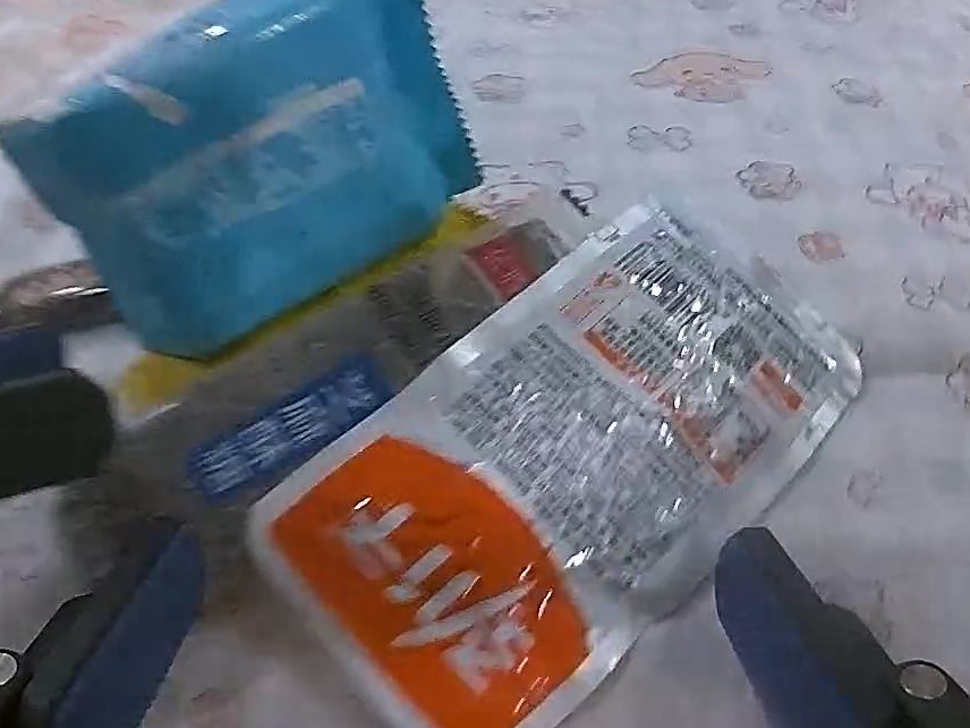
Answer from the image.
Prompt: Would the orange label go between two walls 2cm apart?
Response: no

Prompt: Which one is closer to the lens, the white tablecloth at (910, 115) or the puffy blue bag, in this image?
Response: puffy blue bag

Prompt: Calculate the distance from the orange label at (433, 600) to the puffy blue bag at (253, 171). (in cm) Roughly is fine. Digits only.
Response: 9

